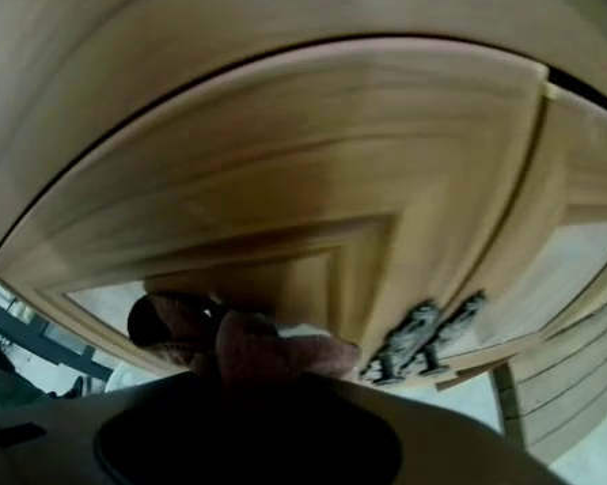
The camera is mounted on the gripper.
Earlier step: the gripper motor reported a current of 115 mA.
[request] Ranking the spot at (332,315) and the panelled cabinet door @ (295,190) by distance from the camera, which comes out farther?
[reply] the spot at (332,315)
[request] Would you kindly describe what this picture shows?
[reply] A wide-angle, distorted view shows light wooden cabinet doors with ornate dark metal handles, with a soft-looking brown and pinkish item in front of them near the dark gripper at the bottom.
[request] How far into the scene is the point @ (262,340), counting from the camera? (Unit: cm) No need to be exact.
[reply] approx. 9 cm
[request] Please compare the spot at (197,294) and the spot at (150,264) and say which is nearer to the camera.
[reply] the spot at (150,264)
[request] The spot at (254,260) vs the spot at (192,355), which is nearer the lens?
[reply] the spot at (254,260)
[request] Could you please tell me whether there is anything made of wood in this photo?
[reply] Yes, there is wood in view.
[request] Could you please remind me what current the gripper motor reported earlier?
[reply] 115 mA
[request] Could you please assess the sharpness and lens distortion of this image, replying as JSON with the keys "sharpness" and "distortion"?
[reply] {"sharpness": "somewhat blurry", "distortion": "strong wide-angle curvature"}
